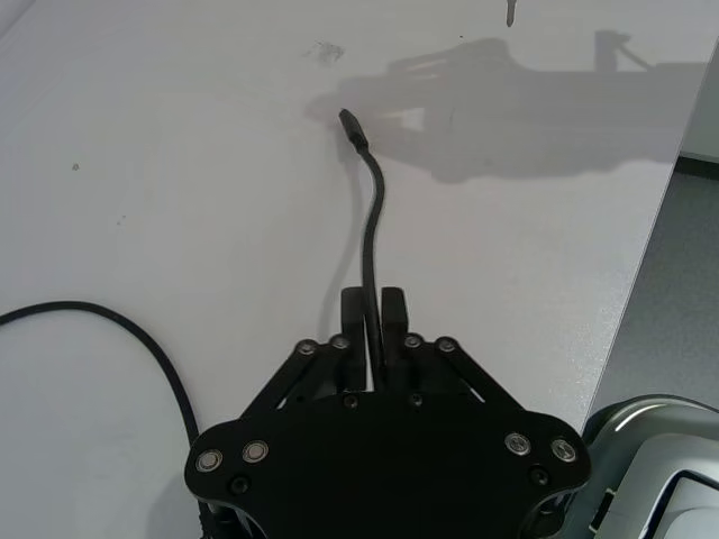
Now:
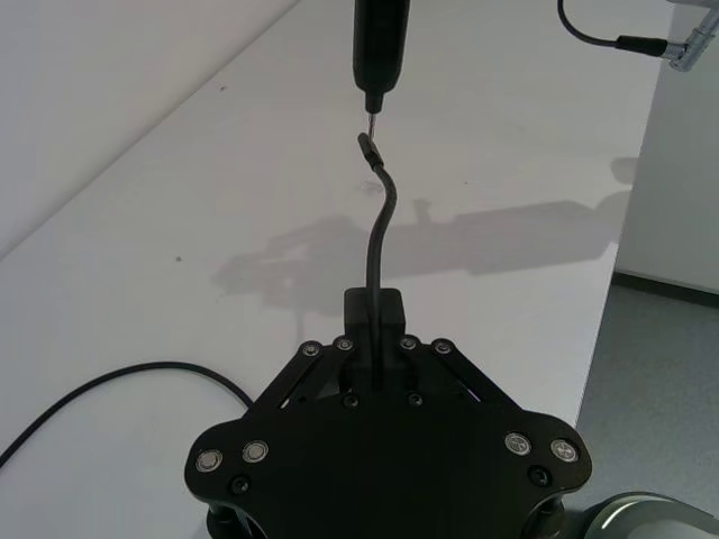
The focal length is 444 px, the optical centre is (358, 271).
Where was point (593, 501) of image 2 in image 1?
[610, 401]
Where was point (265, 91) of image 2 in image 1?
out of view
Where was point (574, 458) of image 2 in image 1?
on the gripper
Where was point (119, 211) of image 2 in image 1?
[5, 104]
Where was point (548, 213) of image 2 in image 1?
[580, 77]
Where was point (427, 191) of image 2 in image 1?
[408, 52]
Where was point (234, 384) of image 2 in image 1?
[129, 338]
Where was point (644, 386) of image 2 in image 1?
[680, 283]
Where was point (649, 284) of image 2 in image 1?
[702, 166]
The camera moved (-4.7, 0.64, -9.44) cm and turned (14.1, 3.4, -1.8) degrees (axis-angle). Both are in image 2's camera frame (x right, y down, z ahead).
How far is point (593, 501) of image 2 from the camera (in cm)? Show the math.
Same point in image 1: (610, 401)
Lens distortion: small
Corrected for the turn = (610, 401) rotated by (-14.1, -3.4, 1.8) degrees = (596, 533)
Parallax in y = 533 - 501 = 32 px
Pixels from centre = 533 - 271 = 262 px
Depth = (focal length * move down - pixels from centre * move ahead) / parallax = (444 * 0.64 - 262 * (-9.44)) / 32 = (284.16 - (-2473.28)) / 32 = 2757.44 / 32 = 86.2 cm
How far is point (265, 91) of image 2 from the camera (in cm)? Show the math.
Same point in image 1: out of view, so can't triangulate
Depth by eye ~ 60.1 cm
